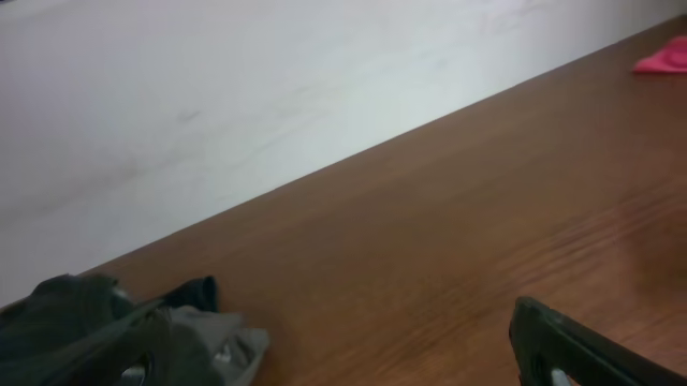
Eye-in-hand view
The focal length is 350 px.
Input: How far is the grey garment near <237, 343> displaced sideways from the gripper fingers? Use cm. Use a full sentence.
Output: The side offset from the fingertips to the grey garment near <237, 343> works out to 9.3 centimetres to the left.
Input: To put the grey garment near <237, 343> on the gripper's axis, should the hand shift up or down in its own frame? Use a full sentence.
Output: For pointing at the grey garment near <237, 343>, the required vertical shift in the gripper's own frame is down.
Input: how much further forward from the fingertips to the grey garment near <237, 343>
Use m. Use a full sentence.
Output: The approach depth from the fingertips to the grey garment near <237, 343> is about 0.143 metres.
